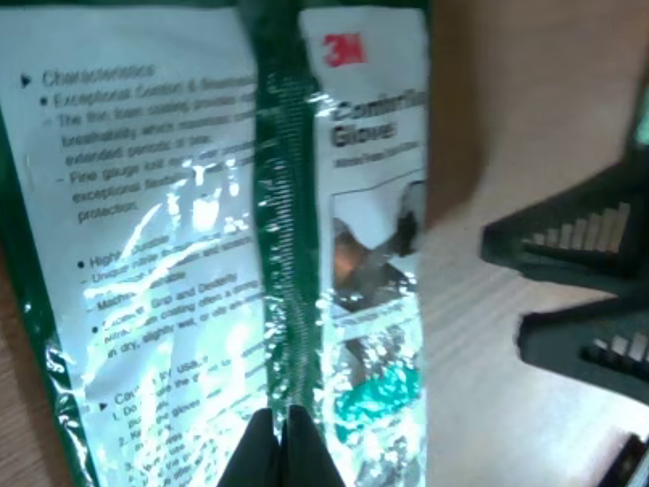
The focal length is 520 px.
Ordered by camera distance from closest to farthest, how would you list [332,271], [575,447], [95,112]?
[95,112]
[332,271]
[575,447]

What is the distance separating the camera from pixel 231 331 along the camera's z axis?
13.3 centimetres

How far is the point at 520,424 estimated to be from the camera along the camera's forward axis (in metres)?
0.326

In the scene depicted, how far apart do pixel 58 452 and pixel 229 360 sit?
4.5 centimetres

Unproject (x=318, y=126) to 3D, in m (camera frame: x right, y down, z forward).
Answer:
(-0.002, -0.030, 0.134)

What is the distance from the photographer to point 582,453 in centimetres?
44.6

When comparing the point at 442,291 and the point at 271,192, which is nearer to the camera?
the point at 271,192

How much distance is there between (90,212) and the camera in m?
0.102

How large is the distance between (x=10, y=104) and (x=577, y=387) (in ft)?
1.329

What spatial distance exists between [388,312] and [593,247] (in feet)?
0.287

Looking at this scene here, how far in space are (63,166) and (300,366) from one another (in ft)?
0.287

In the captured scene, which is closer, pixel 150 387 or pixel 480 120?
pixel 150 387

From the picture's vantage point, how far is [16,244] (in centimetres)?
9.6

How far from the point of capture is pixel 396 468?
200mm

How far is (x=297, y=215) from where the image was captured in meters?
0.138

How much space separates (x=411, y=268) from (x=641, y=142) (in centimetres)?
26.5

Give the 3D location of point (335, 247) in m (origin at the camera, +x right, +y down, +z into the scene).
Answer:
(0.003, 0.001, 0.149)

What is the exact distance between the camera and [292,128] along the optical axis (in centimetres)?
12.9

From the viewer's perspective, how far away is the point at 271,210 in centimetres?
13.2

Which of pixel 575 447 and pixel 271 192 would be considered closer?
pixel 271 192

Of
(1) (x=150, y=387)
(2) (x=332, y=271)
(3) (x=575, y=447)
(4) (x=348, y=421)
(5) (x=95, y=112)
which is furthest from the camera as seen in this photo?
(3) (x=575, y=447)

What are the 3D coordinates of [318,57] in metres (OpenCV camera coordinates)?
(-0.002, -0.046, 0.131)

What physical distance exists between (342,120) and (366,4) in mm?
33
